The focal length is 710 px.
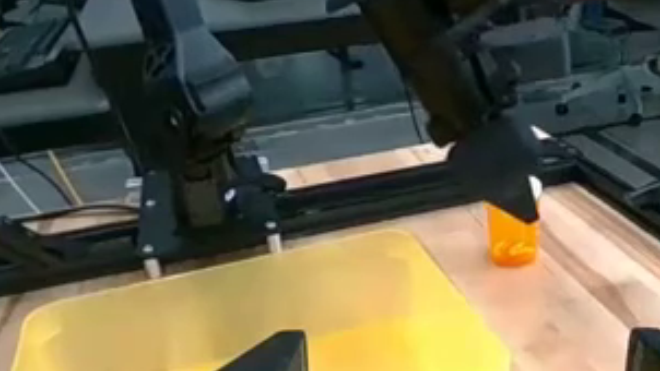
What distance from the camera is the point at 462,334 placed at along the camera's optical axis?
15.95 inches

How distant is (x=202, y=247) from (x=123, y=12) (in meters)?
0.619

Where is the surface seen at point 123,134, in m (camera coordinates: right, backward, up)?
(-0.271, -0.989, 0.067)

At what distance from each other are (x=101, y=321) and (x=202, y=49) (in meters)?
0.244

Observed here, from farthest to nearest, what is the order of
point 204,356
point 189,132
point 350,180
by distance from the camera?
point 350,180, point 189,132, point 204,356

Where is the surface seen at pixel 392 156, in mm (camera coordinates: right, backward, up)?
(72, -801, 32)

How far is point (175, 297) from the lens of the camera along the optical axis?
0.477 meters

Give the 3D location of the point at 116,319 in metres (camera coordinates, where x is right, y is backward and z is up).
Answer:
(-0.136, -0.470, -0.087)

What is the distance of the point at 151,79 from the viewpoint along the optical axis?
1.977 ft

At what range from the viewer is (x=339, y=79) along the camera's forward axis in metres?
3.596

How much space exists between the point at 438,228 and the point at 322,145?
270.7 cm

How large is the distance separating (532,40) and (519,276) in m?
0.181

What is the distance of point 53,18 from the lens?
1.369m

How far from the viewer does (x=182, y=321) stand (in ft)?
1.578

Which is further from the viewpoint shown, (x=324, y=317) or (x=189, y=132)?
(x=189, y=132)

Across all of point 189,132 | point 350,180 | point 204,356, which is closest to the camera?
point 204,356

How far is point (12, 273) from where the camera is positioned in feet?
2.042

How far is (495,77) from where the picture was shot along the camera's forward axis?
0.503 metres

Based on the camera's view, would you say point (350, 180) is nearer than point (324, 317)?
No

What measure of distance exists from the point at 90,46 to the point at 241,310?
595 millimetres

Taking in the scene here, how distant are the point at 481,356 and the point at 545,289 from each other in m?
0.169

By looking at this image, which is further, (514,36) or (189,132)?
(189,132)

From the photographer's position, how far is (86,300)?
1.515 ft
